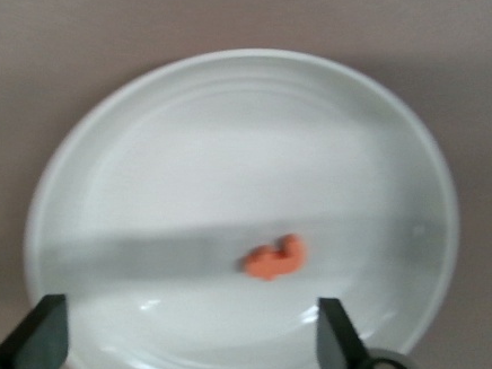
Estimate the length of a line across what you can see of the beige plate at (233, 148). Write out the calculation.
True span ~ 19.9 cm
Opposite edges: (25, 234), (458, 234)
Apparent span = 458 - 25 = 433 px
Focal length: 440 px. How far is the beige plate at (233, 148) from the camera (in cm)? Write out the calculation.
Distance from the camera = focal length * true span / apparent span = 440 * 19.9 / 433 = 20.2 cm
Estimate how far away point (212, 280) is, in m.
0.226
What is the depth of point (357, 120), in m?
0.199
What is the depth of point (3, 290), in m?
0.223
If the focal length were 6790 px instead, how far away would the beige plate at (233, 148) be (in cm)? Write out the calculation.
Distance from the camera = focal length * true span / apparent span = 6790 * 19.9 / 433 = 312.1 cm
